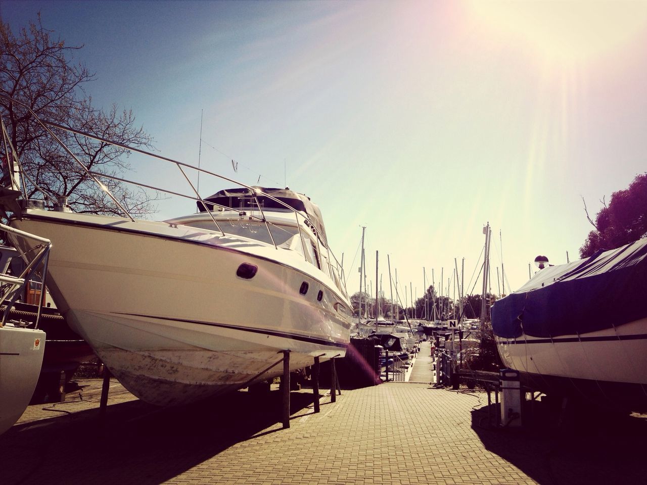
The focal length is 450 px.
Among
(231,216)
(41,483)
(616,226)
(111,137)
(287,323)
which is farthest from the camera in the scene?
(616,226)

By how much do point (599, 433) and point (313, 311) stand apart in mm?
5188

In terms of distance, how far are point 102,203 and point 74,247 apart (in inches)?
378

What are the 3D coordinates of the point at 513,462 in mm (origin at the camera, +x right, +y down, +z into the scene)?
(2407, 2778, 5730)

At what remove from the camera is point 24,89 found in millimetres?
12969

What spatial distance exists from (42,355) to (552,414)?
30.2ft

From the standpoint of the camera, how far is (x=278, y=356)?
306 inches

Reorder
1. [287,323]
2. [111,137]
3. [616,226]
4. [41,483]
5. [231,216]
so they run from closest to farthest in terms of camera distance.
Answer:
[41,483], [287,323], [231,216], [111,137], [616,226]

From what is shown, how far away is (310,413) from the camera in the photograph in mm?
9648

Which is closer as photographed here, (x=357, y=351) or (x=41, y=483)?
(x=41, y=483)

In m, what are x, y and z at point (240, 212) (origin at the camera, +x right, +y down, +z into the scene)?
(-1.40, -0.50, 7.66)

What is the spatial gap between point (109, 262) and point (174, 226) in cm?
99

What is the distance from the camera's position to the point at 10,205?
5.68m

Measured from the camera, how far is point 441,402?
10.9 metres

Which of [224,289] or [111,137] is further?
[111,137]

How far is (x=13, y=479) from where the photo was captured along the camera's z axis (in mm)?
4941

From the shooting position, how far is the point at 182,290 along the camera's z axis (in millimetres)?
6262

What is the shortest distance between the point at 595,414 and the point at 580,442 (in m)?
2.69

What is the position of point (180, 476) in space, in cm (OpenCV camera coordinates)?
(-163, 267, 517)

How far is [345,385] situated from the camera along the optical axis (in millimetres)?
15477

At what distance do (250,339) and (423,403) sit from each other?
573cm

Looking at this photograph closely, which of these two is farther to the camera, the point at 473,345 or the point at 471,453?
the point at 473,345

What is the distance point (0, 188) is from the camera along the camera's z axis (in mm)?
5574
